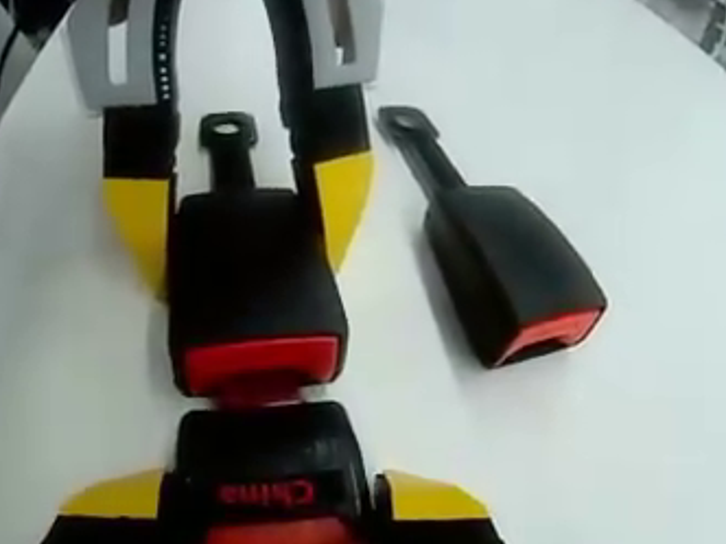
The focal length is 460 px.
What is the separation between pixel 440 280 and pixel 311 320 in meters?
0.083

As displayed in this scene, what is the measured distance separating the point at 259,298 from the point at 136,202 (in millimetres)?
49

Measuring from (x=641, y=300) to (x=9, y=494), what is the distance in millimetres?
299

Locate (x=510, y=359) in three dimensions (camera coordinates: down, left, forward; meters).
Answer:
(0.033, -0.058, 0.173)

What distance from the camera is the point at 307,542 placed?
97mm

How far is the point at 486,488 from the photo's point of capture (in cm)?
14.4

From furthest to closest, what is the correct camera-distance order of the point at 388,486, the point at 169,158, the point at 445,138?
the point at 445,138, the point at 169,158, the point at 388,486

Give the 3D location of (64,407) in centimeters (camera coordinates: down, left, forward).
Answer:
(4.6, 9.6, 12.5)

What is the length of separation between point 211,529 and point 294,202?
111 mm

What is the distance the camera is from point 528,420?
6.49 inches

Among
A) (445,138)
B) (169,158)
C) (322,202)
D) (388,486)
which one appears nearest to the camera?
(388,486)

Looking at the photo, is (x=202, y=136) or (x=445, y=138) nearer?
(x=202, y=136)

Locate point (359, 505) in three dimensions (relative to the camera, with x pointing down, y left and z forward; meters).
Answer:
(0.058, -0.002, 0.106)

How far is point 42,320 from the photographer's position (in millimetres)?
141

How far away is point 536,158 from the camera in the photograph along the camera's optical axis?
0.269m

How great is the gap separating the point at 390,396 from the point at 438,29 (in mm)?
329

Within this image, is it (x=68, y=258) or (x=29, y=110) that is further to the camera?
(x=29, y=110)

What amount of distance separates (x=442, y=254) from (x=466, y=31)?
0.929ft

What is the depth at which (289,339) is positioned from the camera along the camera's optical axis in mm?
126

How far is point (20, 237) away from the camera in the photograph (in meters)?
0.162

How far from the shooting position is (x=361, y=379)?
0.160 m

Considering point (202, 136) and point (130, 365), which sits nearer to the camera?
point (130, 365)

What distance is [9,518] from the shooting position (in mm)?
96
